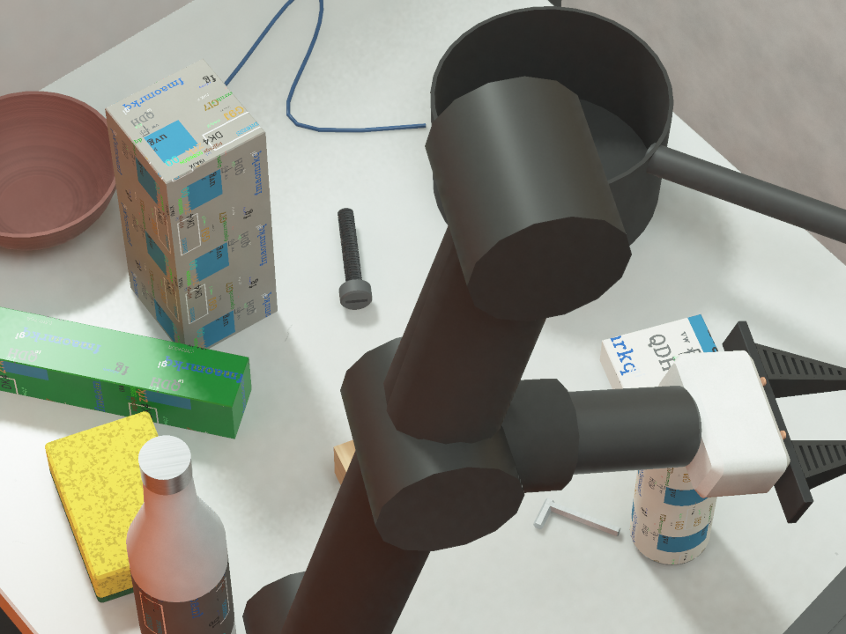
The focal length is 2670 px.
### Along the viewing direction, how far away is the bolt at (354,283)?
About 1.86 m.

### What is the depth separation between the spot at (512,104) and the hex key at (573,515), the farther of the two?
About 0.55 m.

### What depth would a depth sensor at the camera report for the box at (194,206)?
About 1.72 m.

